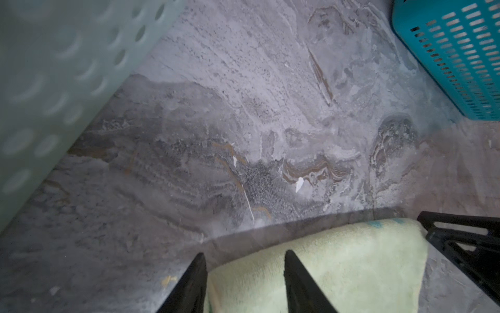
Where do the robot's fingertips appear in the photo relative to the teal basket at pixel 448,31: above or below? In the photo, the robot's fingertips are below the teal basket at pixel 448,31.
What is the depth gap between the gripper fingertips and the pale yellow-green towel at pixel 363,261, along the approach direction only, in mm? 44 mm forward.
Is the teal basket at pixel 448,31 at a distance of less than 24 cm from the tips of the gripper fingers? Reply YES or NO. NO
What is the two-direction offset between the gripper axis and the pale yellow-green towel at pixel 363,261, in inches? Move the gripper 4.4 in to the right and 2.5 in down.
